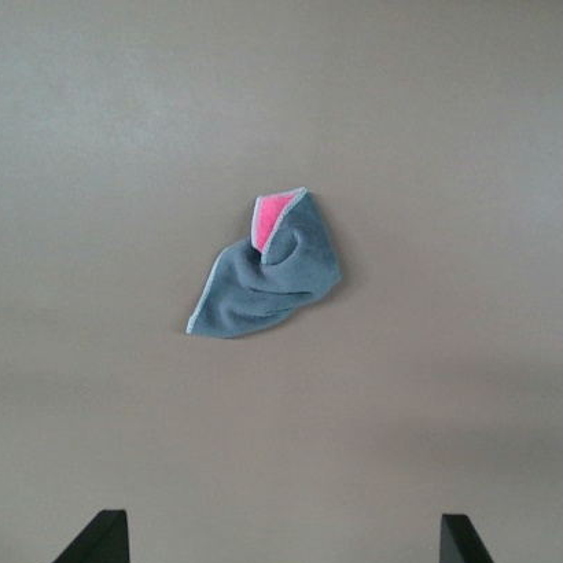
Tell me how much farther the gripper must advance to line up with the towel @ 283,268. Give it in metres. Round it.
0.41 m

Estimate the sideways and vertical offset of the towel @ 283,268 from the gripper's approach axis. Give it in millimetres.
left 29 mm, then up 80 mm

